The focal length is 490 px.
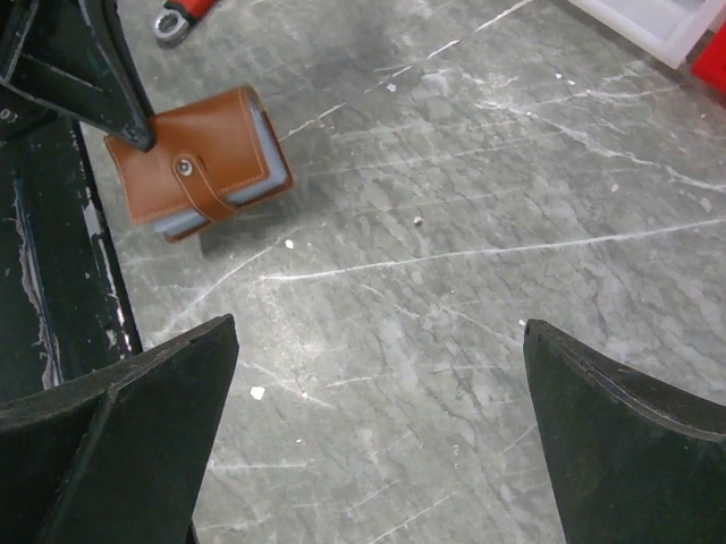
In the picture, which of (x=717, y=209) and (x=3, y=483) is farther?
(x=717, y=209)

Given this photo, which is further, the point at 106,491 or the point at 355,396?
the point at 355,396

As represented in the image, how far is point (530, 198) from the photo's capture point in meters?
0.32

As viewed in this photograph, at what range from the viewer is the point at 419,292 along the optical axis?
12.89 inches

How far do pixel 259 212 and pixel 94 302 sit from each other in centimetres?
14.9

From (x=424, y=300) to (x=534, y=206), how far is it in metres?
0.10

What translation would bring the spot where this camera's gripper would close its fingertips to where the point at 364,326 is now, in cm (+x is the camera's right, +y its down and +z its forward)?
(-0.3, 1.9, 18.3)

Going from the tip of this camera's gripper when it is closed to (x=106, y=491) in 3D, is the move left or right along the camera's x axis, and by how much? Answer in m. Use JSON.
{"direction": "left", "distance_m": 0.049}

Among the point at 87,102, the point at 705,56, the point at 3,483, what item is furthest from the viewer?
the point at 87,102

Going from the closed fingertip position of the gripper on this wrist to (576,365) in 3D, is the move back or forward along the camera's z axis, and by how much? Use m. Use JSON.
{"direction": "back", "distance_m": 0.046}

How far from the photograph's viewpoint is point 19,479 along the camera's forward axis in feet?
0.22

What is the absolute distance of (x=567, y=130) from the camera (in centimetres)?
32.8

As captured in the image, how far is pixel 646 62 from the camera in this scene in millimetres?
325

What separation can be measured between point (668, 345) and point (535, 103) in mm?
183

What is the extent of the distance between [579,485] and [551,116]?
11.47 inches

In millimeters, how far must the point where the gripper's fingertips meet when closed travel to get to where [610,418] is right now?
76

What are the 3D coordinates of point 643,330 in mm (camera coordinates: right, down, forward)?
(168, 35, 283)

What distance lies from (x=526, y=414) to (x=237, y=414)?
0.19 meters

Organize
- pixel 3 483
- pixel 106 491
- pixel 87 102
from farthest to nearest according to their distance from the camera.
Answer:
pixel 87 102, pixel 106 491, pixel 3 483

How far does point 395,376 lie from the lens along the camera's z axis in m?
0.32

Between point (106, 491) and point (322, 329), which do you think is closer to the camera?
point (106, 491)

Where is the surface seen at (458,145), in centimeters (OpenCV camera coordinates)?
(6.9, -9.0, 34.7)

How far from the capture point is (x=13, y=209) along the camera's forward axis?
0.44 metres

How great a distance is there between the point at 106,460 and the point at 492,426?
9.75 inches

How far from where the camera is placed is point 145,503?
10.1 centimetres

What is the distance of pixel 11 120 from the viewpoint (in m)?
0.46

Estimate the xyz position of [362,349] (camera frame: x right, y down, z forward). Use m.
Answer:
(0.000, 0.052, 0.328)
